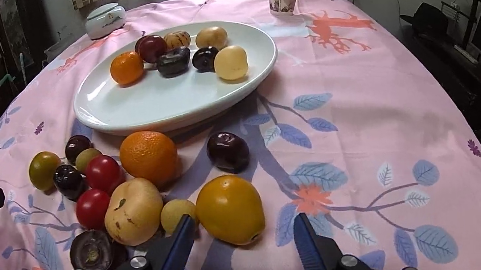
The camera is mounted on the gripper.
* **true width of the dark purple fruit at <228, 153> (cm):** 3.2
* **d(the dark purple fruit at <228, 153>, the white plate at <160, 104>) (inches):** 4.6
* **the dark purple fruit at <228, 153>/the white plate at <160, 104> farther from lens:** white plate
